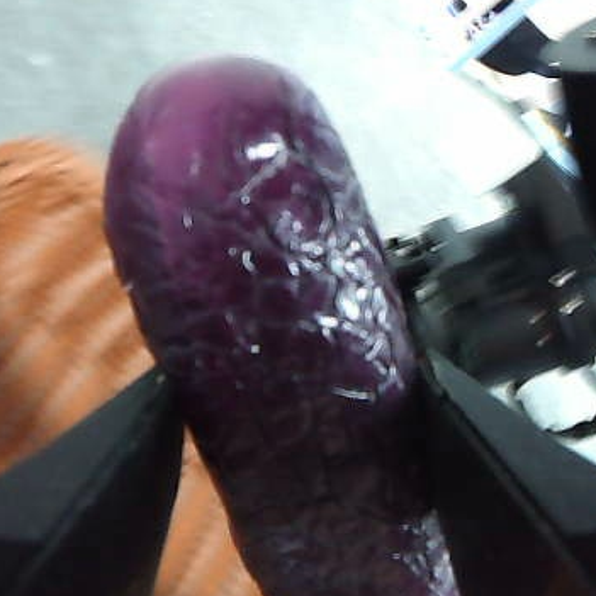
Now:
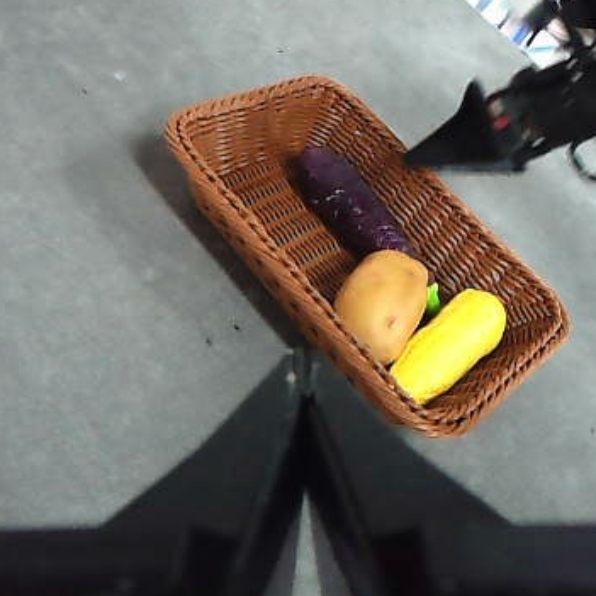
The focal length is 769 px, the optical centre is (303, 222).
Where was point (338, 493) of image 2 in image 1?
on the gripper
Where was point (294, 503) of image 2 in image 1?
on the gripper
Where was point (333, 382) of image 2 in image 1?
on the gripper
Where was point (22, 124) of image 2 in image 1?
out of view
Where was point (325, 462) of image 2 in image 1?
on the gripper
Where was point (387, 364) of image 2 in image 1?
hidden
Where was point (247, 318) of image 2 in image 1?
hidden
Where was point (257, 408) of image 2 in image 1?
on the gripper
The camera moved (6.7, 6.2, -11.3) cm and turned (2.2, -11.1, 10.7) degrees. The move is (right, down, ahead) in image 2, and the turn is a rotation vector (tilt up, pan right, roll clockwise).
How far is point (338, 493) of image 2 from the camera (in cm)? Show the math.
Match in image 1: it moves with the camera, so can't triangulate
Depth ≈ 8.8 cm
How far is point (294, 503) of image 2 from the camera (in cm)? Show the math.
Match in image 1: it moves with the camera, so can't triangulate
Depth ≈ 11.8 cm
